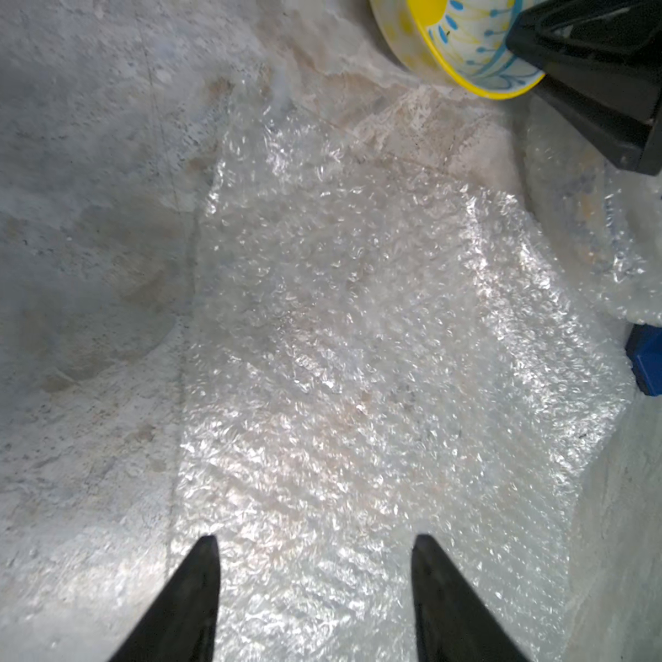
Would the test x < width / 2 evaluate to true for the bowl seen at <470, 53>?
no
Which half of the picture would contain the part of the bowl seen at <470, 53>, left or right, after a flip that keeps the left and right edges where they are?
right
